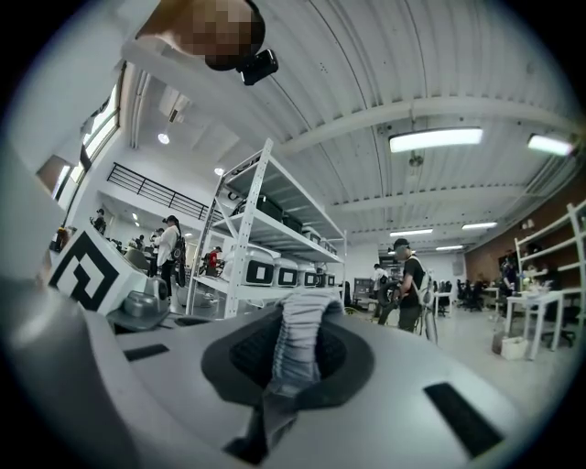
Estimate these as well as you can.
depth from camera for the point at [397, 225]
Tell me briefly.
Answer: Approximately 3.72m.
The point at [193, 121] is how far from the camera? Tell me briefly.
Answer: 2.74m, roughly.
Find the depth of the point at [200, 190]. Tell me briefly.
Answer: The point at [200, 190] sits about 5.32m away.
Find the depth of the point at [278, 289]. Tell me briefly.
Answer: 0.91m, roughly.
